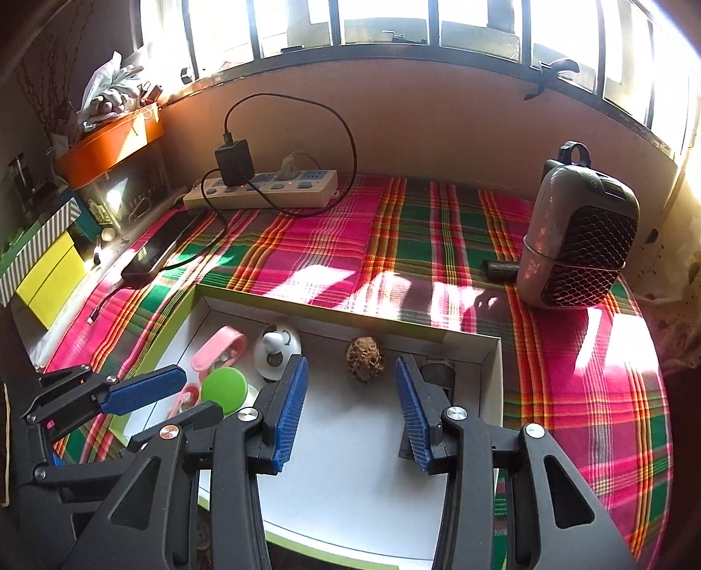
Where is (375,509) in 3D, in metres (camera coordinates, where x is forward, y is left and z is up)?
(0.116, -0.015, -0.129)

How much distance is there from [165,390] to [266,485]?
84mm

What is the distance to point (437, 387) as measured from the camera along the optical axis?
91 millimetres

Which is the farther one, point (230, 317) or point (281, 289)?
point (281, 289)

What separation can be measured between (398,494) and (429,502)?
0.066 feet

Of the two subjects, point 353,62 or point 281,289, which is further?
point 353,62

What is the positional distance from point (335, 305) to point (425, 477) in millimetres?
150

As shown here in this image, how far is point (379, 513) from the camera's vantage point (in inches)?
4.50

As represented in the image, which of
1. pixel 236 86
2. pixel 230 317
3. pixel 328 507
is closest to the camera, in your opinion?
pixel 328 507

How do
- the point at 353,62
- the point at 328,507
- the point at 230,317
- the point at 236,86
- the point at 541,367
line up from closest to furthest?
1. the point at 328,507
2. the point at 541,367
3. the point at 230,317
4. the point at 353,62
5. the point at 236,86

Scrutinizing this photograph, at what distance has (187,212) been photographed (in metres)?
0.368

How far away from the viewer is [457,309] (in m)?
0.215

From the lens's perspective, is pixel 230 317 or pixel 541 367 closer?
pixel 541 367

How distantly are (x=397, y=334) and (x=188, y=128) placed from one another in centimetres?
53.7

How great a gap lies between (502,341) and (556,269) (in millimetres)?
74

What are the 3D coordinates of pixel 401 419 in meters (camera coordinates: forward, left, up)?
(0.156, -0.033, -0.085)

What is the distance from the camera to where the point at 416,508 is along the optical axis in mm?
114

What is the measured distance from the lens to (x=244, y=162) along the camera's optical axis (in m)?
0.357

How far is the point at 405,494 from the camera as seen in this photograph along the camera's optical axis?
12.1 centimetres

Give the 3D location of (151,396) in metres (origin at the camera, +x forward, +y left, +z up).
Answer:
(0.115, 0.114, -0.063)

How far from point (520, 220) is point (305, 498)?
15.45 inches

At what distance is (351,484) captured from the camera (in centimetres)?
12.8

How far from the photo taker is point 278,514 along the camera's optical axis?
114 mm
